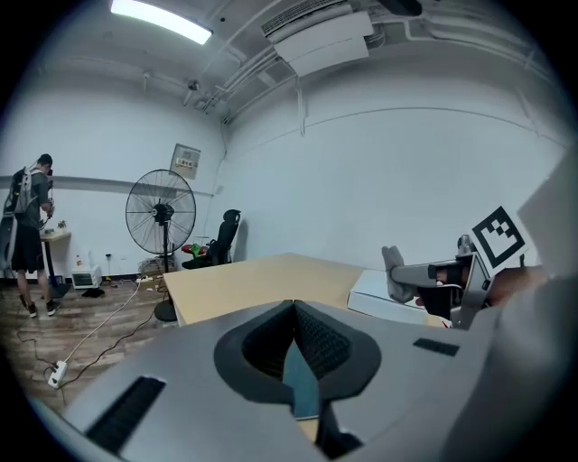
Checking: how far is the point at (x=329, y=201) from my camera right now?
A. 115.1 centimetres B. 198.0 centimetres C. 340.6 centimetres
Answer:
A
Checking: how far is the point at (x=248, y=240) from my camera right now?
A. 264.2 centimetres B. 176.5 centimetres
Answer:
B
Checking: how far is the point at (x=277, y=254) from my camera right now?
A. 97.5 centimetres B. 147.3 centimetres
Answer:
B
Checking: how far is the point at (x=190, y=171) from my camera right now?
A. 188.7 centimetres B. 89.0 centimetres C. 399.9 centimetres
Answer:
A
